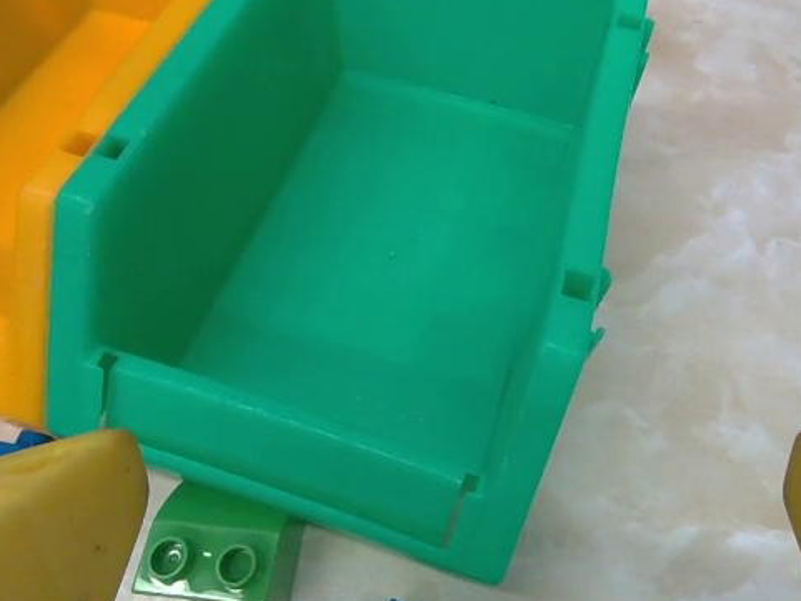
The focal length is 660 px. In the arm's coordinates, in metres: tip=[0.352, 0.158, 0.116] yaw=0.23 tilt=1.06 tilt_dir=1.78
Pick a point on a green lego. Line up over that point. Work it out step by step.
Green lego: pixel (215, 560)
Going straight down, the gripper lands at: (458, 543)
Gap right in the picture ≈ -0.057 m
Gap up in the picture ≈ -0.003 m
Picture right, in the arm's axes = (cos(yaw), sin(yaw)) = (cos(0.23), sin(0.23)) = (0.974, 0.228)
Picture up, in the arm's axes = (-sin(yaw), cos(yaw)) = (-0.228, 0.974)
Move = gap right × picture right + gap up × picture up = -0.057 × (0.974, 0.228) + (-0.003) × (-0.228, 0.974) = (-0.055, -0.016) m
Goal = tip + move = (0.352, 0.158) + (-0.055, -0.016) = (0.297, 0.142) m
Distance to move = √((-0.055)² + (-0.016)²) = 0.057 m
Lined up before the move (within 0.02 m)? 0.057 ≥ 0.02, so no
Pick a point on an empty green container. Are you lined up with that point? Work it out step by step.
Empty green container: pixel (397, 227)
Going straight down, the gripper lands at: (458, 543)
Gap right in the picture ≈ -0.022 m
Gap up in the picture ≈ 0.108 m
Picture right, in the arm's axes = (cos(yaw), sin(yaw)) = (cos(0.23), sin(0.23)) = (0.974, 0.228)
Picture up, in the arm's axes = (-sin(yaw), cos(yaw)) = (-0.228, 0.974)
Move = gap right × picture right + gap up × picture up = -0.022 × (0.974, 0.228) + 0.108 × (-0.228, 0.974) = (-0.046, 0.100) m
Goal = tip + move = (0.352, 0.158) + (-0.046, 0.100) = (0.306, 0.258) m
Distance to move = √((-0.046)² + 0.100²) = 0.110 m
Lined up (within 0.02 m)? 0.110 ≥ 0.02, so no
